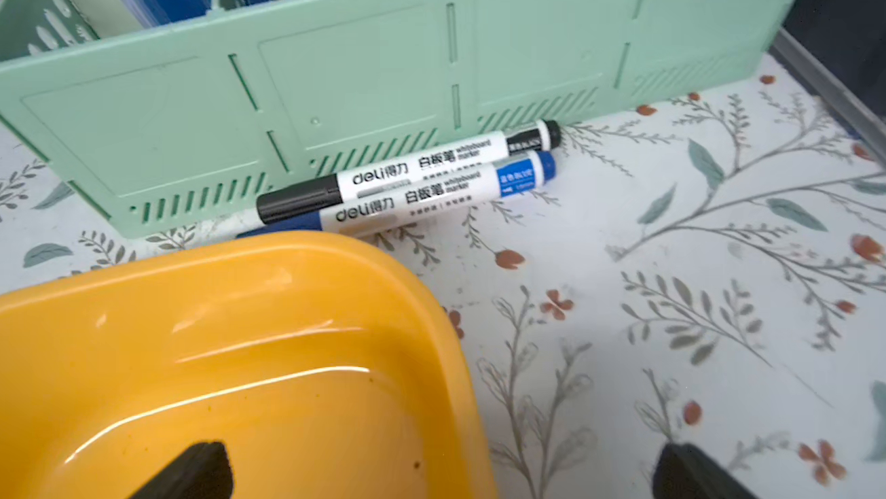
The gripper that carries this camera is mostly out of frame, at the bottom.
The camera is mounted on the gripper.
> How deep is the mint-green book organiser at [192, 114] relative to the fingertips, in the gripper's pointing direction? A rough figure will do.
11 centimetres.
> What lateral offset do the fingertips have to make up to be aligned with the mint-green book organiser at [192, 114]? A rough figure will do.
Left by 10 centimetres.
